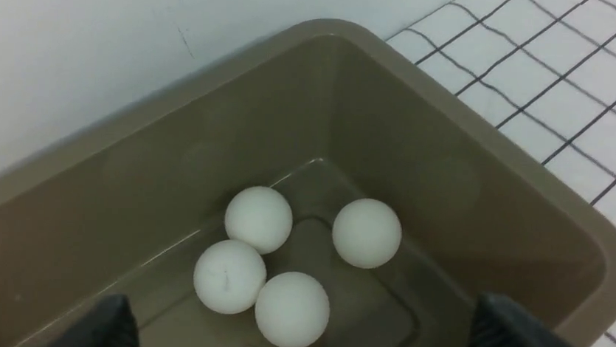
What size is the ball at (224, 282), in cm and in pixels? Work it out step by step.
True size ≈ 4.0 cm
Edge pixels: (211, 309), (245, 243)
Size in pixels = √((245 - 211)² + (309 - 243)²) = 74 px
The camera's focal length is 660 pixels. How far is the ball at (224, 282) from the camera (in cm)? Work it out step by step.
Depth = focal length × true size / size in pixels = 660 × 4.0 / 74 = 35.7 cm
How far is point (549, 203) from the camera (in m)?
0.326
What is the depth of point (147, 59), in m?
0.379
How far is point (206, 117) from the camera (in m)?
0.369
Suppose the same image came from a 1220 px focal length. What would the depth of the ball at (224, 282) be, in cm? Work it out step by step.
Depth = focal length × true size / size in pixels = 1220 × 4.0 / 74 = 65.9 cm
